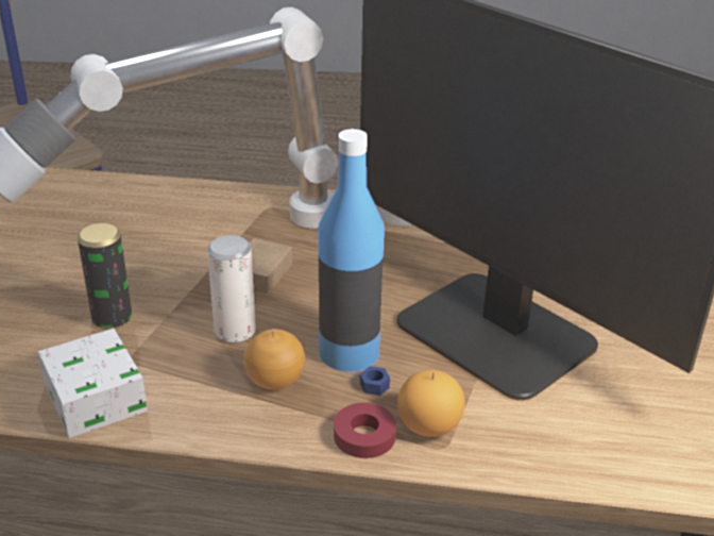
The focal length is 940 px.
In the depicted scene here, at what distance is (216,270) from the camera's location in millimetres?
1134

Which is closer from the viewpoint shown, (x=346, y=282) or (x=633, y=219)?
(x=633, y=219)

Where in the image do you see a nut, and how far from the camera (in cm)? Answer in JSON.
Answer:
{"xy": [374, 381], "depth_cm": 111.5}

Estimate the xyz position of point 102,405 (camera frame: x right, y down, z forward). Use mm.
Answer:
(-286, 155, 1050)

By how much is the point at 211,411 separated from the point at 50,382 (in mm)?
186

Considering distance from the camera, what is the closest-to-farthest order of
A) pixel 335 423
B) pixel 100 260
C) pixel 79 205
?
1. pixel 335 423
2. pixel 100 260
3. pixel 79 205

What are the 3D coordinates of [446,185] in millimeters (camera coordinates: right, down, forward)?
(112, -103, 1176)

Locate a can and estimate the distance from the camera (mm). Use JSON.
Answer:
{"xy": [105, 275], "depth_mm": 1165}

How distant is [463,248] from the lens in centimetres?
119.7

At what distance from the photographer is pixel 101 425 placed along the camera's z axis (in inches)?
41.88

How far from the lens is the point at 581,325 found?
1.24m

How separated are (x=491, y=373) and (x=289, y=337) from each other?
0.816ft

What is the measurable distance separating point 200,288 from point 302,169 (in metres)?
0.23

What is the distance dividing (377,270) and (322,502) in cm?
96.9

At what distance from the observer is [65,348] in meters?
1.10

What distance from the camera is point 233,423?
107.5cm

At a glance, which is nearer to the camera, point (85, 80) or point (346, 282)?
point (346, 282)

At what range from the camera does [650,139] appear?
36.84 inches

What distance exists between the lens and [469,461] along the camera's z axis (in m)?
1.03

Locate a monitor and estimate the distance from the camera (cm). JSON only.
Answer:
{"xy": [551, 184], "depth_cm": 105.0}
